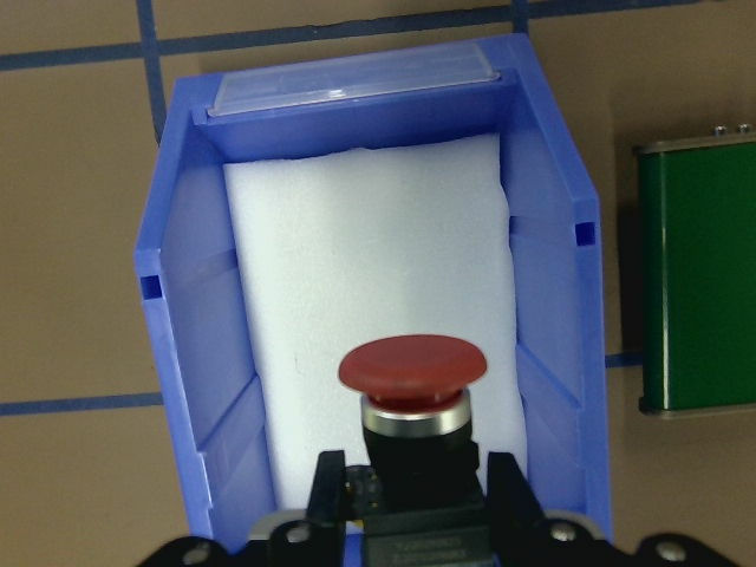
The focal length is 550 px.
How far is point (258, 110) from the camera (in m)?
0.289
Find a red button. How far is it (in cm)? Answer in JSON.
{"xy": [414, 391], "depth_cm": 15.3}
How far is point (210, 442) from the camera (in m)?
0.277
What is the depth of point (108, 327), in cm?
37.9
